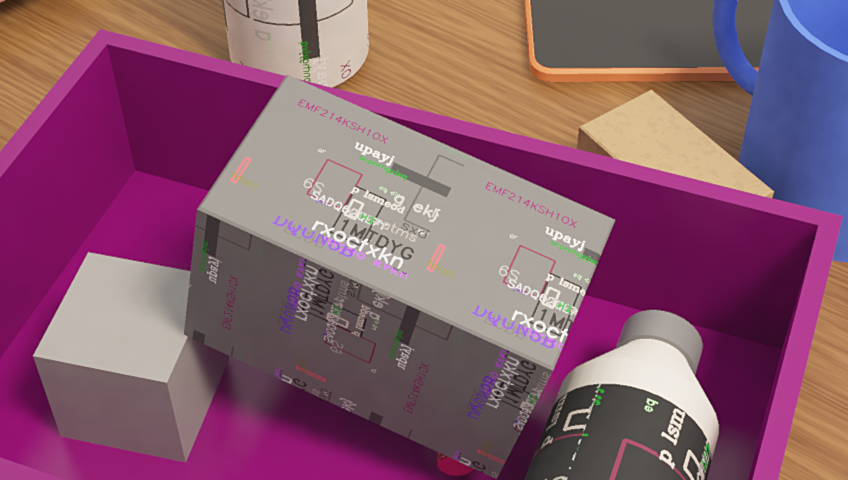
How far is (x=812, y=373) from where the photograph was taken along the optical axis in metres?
0.555

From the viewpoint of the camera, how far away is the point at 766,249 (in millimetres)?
523

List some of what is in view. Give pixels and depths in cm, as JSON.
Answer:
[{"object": "block", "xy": [128, 360], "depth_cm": 49.6}]

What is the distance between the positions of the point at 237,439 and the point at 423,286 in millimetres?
130

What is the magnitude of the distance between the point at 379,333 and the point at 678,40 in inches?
11.30

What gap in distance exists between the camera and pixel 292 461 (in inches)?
20.70

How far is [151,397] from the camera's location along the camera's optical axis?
499 mm

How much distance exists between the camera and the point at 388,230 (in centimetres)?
45.1

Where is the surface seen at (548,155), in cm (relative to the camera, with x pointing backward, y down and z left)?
(-53.0, -3.1, -4.6)

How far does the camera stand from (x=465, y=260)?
450 mm

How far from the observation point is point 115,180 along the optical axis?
2.008ft

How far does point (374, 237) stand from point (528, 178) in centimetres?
11.1

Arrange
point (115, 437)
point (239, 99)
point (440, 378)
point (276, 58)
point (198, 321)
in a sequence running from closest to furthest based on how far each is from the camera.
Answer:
point (440, 378) < point (198, 321) < point (115, 437) < point (239, 99) < point (276, 58)

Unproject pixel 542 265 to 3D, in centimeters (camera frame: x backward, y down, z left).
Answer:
(-45.5, 0.8, -3.8)

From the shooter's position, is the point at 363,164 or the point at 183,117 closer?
the point at 363,164

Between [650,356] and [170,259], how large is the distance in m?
0.213

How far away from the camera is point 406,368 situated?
46.3 cm

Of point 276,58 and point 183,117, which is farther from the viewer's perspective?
point 276,58
